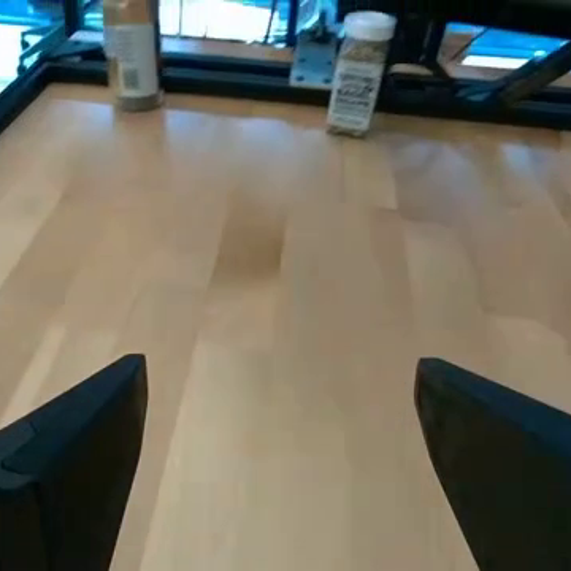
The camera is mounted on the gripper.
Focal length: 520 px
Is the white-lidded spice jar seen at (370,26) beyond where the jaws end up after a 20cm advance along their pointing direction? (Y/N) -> Y
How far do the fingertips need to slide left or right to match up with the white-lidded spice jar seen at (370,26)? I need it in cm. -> Right: 12.1cm
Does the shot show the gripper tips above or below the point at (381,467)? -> Above
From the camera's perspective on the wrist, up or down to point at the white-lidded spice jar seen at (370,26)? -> Up
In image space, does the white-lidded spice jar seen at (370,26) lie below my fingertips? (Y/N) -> N
